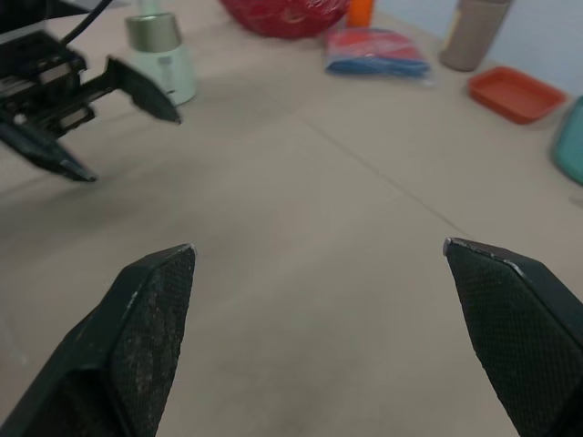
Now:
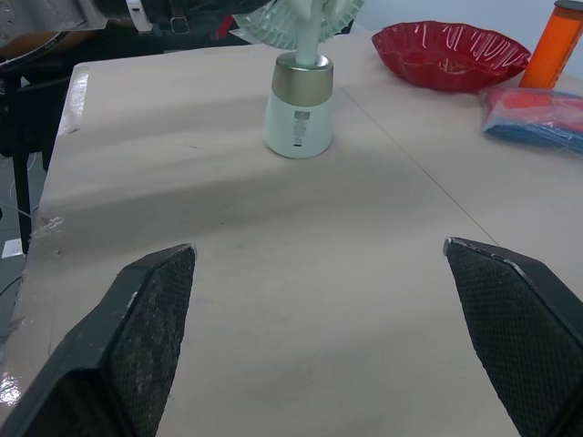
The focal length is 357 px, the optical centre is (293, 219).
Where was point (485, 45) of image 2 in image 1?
out of view
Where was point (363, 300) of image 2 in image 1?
[263, 213]
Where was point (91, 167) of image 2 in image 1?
out of view
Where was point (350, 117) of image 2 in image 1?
[214, 74]
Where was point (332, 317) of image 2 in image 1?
[243, 230]
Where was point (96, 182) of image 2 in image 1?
out of view
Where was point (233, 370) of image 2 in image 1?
hidden
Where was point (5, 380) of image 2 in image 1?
out of view
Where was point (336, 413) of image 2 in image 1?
[263, 289]
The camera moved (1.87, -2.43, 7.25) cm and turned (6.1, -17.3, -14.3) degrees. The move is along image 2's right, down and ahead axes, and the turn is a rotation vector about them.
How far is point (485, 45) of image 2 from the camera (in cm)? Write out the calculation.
Same point in image 1: out of view, so can't triangulate
Depth by eye: about 58.5 cm
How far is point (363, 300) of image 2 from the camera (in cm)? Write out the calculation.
Same point in image 1: (263, 213)
Lens distortion: small
Without the rotation = (263, 213) rotated by (-6.1, 17.3, 14.3) degrees = (369, 258)
Shift in y = 258 - 300 = -42 px
Pixels from centre = 258 - 219 = 39 px
Depth = (focal length * move down - pixels from centre * move ahead) / shift = (357 * (-2.43) - 39 * 7.25) / (-42) = (-867.51 - 282.75) / (-42) = -1150.26 / (-42) = 27.4 cm
